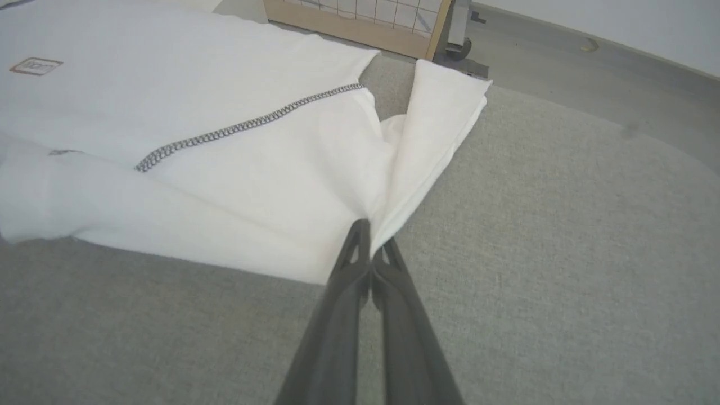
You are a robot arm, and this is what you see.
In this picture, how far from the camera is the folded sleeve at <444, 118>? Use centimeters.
18.9 cm
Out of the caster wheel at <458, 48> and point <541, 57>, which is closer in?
the caster wheel at <458, 48>
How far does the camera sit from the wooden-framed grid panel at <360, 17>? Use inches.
26.6 in
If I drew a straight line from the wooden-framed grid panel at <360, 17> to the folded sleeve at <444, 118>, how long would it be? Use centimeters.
63.2 cm
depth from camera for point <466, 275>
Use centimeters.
15.7 cm
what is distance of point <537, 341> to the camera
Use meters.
0.146 m
